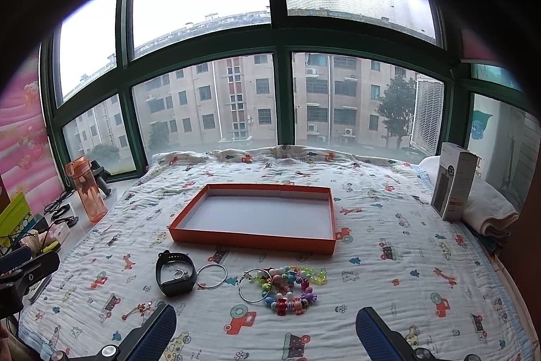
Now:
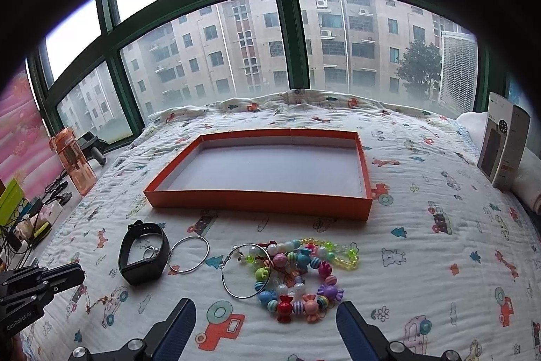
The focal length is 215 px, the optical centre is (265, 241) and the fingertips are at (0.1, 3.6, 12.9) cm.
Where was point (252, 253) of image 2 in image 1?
[258, 274]
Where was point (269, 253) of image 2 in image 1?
[270, 274]
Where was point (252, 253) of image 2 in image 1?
[259, 275]
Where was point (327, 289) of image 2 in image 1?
[306, 295]
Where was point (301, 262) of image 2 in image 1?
[290, 280]
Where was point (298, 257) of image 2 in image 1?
[288, 277]
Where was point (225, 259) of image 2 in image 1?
[239, 279]
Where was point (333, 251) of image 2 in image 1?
[309, 273]
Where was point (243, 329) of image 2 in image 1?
[255, 320]
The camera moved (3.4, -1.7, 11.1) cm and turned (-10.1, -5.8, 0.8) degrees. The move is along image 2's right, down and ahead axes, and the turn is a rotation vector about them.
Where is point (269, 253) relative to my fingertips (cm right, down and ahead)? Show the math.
In image 1: (270, 274)
Lens distortion: small
Without the rotation = (270, 274) rotated by (10.1, 5.8, -0.8) degrees = (292, 236)
Disparity in x = 292 - 269 = 23 px
Pixels from centre = 292 - 265 = 27 px
Depth = (focal length × move right - pixels from centre × move ahead) / disparity = (215 × 3.4 - 27 × 11.1) / 23 = (731 - 299.7) / 23 = 431.3 / 23 = 18.8 cm
Right of the camera = (x - centre x) × depth / focal length = (269 - 265) × 18.8 / 215 = 0.3 cm
Down from the camera = (y - centre y) × depth / focal length = (253 - 241) × 18.8 / 215 = 1.0 cm
Offset = (right, down, depth) - fingertips = (0.3, 1.0, 18.8) - (0.1, 3.6, 12.9) = (0.2, -2.6, 5.9) cm
Between the fingers? no
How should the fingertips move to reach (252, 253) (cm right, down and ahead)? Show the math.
In image 1: (259, 275)
Lens distortion: small
Without the rotation = (259, 275) rotated by (10.1, 5.8, -0.8) degrees = (281, 237)
Disparity in x = 281 - 252 = 29 px
Pixels from centre = 281 - 265 = 16 px
Depth = (focal length × move right - pixels from centre × move ahead) / disparity = (215 × 3.4 - 16 × 11.1) / 29 = (731 - 177.6) / 29 = 553.4 / 29 = 19.1 cm
Right of the camera = (x - centre x) × depth / focal length = (252 - 265) × 19.1 / 215 = -1.2 cm
Down from the camera = (y - centre y) × depth / focal length = (253 - 241) × 19.1 / 215 = 1.1 cm
Offset = (right, down, depth) - fingertips = (-1.2, 1.1, 19.1) - (0.1, 3.6, 12.9) = (-1.3, -2.5, 6.2) cm
Between the fingers? no
